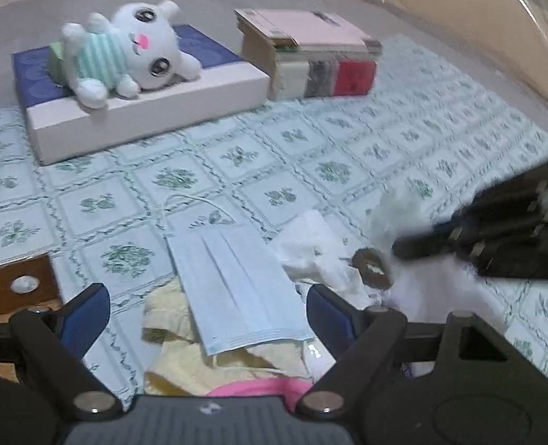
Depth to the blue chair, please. I can't spot any blue chair.
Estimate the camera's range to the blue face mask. 327mm
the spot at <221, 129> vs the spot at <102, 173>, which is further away The spot at <221, 129>
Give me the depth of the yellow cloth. 295mm
